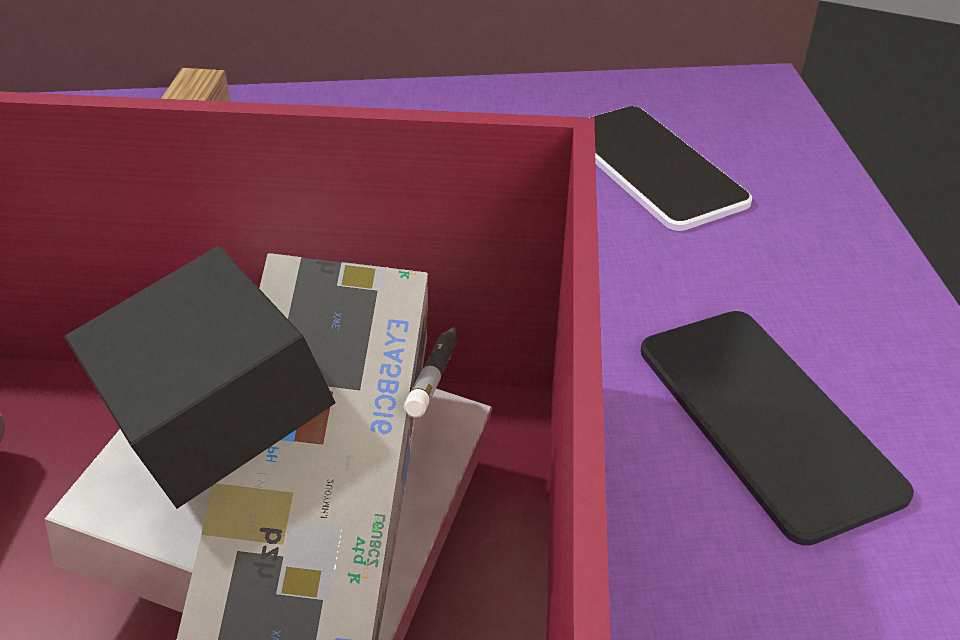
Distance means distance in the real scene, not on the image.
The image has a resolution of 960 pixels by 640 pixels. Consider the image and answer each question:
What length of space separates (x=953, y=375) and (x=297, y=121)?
1.293 ft

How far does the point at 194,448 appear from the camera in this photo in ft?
1.174

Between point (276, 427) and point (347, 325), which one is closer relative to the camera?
point (276, 427)

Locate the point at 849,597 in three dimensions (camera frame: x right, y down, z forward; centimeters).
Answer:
(17.2, 12.9, 46.6)

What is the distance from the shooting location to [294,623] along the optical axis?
0.352 meters

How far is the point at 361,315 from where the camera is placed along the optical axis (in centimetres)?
40.6

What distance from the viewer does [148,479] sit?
0.427 m

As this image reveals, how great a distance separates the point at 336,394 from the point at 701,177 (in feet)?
1.335

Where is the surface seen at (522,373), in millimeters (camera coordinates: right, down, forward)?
(24, 30, 555)

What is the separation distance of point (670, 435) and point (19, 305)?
36.1 cm

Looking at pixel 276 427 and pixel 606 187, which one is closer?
pixel 276 427

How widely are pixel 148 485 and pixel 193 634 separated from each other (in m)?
0.095

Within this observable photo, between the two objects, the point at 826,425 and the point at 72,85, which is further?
the point at 72,85

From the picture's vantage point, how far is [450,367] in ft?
1.824

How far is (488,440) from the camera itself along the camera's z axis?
20.95 inches

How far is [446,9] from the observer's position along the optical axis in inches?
31.37

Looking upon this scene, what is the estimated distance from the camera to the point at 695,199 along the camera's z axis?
0.691 metres

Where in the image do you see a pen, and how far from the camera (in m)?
(430, 374), 0.405 m
